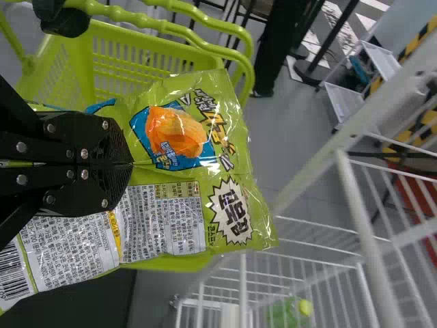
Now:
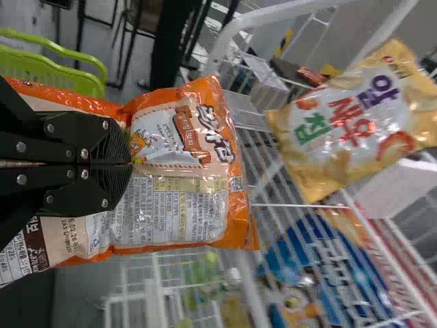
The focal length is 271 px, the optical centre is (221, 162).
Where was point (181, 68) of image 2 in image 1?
[287, 57]
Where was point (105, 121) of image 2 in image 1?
on the gripper
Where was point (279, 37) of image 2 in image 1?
[417, 25]
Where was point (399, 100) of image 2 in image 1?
out of view
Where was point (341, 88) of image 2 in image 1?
out of view
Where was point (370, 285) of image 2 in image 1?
out of view
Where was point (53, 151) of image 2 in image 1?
on the gripper
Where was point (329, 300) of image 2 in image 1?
out of view
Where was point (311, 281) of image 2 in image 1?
out of view
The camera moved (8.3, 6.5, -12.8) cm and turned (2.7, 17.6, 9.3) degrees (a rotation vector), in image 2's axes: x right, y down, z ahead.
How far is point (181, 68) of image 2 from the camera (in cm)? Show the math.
Match in image 1: (287, 57)
Lens distortion: small
With the camera's turn undone = (287, 57) rotated by (-2.7, -17.6, -9.3) degrees = (186, 71)
Parallax in x = 186 − 181 = 5 px, too small to triangulate
Depth ≈ 278.1 cm
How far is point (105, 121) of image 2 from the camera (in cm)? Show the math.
Match in image 1: it moves with the camera, so can't triangulate
Depth ≈ 14.7 cm
